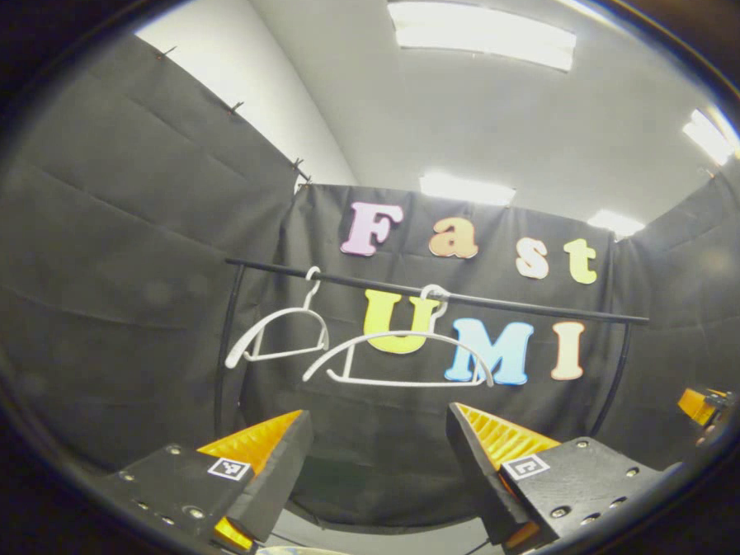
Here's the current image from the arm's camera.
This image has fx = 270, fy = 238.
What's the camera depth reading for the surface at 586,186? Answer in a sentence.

The surface at 586,186 sits about 2.15 meters away.

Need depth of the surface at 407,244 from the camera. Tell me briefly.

Somewhere near 1.31 meters.

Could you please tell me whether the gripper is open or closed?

It's open.

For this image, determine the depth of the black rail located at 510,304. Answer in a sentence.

The black rail located at 510,304 sits about 0.43 meters away.

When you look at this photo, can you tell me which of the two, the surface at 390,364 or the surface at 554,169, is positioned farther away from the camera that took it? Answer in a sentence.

I'd go with the surface at 554,169.

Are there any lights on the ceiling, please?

Yes, there are several.

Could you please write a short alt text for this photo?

A wide-angle gripper view of white hangers on a black rail, with colourful letters on a dark backdrop.

